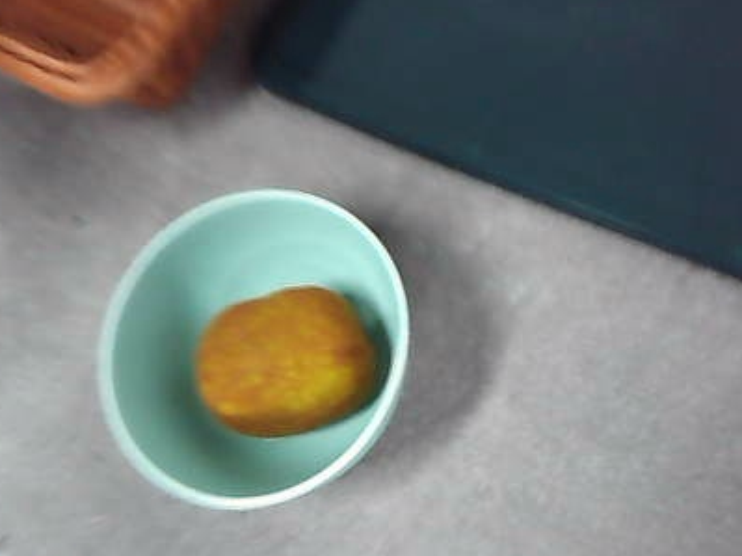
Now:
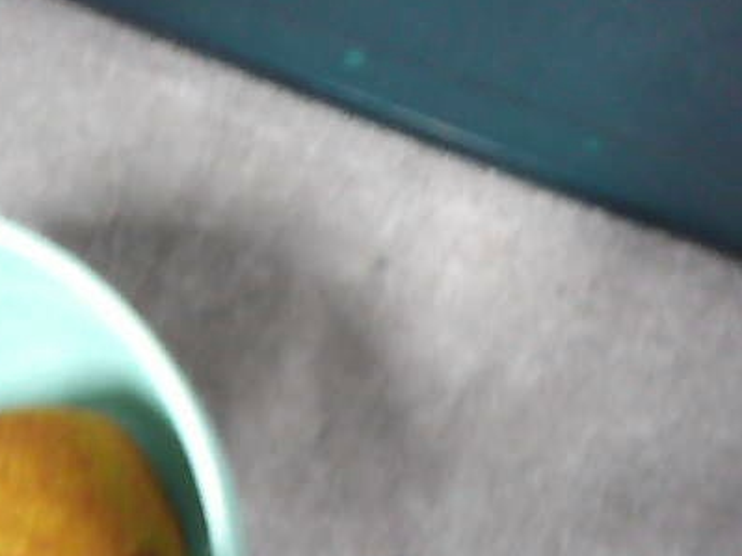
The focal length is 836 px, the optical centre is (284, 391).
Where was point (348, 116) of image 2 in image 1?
[469, 176]
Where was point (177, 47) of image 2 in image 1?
[388, 142]
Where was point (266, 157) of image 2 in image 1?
[427, 194]
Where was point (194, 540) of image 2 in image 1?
[380, 354]
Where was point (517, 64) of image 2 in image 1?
[553, 154]
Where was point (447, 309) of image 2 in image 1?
[511, 266]
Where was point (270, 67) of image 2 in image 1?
[433, 152]
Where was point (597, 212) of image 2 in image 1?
[587, 223]
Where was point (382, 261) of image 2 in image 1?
[480, 244]
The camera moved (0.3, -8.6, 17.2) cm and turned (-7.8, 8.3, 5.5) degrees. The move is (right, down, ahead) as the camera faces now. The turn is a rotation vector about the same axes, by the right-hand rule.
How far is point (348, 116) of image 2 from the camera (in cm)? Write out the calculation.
Same point in image 1: (469, 176)
Lens distortion: small
Corrected for the turn = (469, 176) rotated by (7.8, -8.3, -5.5) degrees = (323, 43)
Parallax in y = 43 - 116 = -73 px
Pixels from centre = 43 - 391 = -348 px
Depth = (focal length * move down - pixels from centre * move ahead) / parallax = (836 * (-8.6) - (-348) * 17.2) / (-73) = (-7189.6 - (-5985.6)) / (-73) = -1204 / (-73) = 16.5 cm
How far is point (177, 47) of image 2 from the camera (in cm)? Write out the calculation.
Same point in image 1: (388, 142)
Lens distortion: small
Corrected for the turn = (388, 142) rotated by (7.8, -8.3, -5.5) degrees = (238, 10)
Parallax in x = 238 - 177 = 61 px
Pixels from centre = 238 - 284 = -46 px
Depth = (focal length * move right - pixels from centre * move ahead) / parallax = (836 * 0.3 - (-46) * 17.2) / 61 = (250.8 - (-791.2)) / 61 = 1042 / 61 = 17.1 cm
